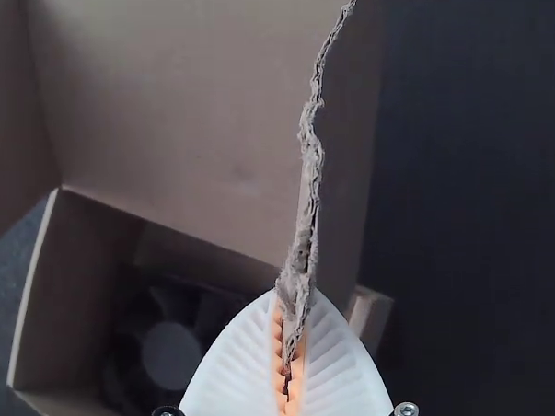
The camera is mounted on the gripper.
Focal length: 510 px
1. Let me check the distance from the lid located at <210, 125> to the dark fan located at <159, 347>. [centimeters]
14.8 cm
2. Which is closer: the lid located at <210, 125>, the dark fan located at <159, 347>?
the lid
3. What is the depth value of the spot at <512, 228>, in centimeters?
25.6 cm
